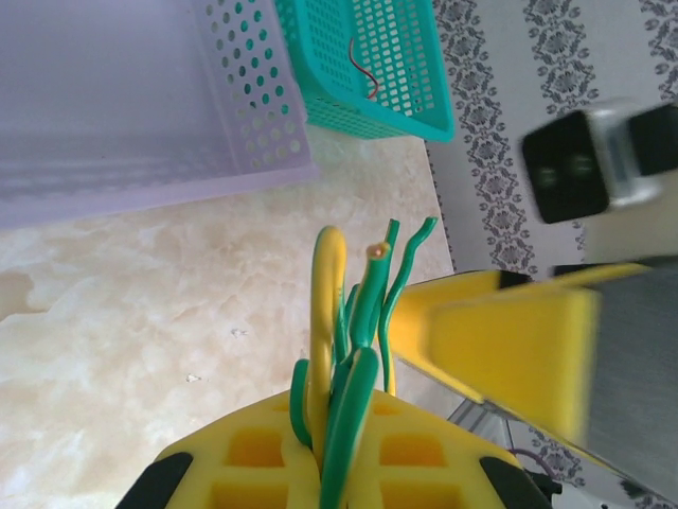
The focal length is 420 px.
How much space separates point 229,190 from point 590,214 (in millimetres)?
189

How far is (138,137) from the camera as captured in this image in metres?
0.298

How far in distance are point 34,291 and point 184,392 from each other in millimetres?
117

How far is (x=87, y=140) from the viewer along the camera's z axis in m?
0.271

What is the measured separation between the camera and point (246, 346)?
1.123ft

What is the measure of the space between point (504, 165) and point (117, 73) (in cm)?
58.3

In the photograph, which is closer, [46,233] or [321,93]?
[46,233]

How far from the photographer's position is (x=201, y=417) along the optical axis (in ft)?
0.989

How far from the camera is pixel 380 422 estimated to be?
7.3cm

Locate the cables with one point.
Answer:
(367, 299)

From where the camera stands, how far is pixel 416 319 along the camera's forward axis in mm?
161

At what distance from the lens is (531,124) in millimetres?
649

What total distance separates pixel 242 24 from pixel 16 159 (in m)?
0.192

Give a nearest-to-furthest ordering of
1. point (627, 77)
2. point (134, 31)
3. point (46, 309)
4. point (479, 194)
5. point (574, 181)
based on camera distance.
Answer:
point (574, 181) < point (46, 309) < point (134, 31) < point (627, 77) < point (479, 194)

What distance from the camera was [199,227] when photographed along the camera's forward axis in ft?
1.076

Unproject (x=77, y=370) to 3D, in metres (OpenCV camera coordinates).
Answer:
(-0.152, 0.067, 0.246)

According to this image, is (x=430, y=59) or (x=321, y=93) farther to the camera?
(x=430, y=59)

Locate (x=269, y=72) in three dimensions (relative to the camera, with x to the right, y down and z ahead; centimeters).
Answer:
(-4.9, -14.4, 32.4)
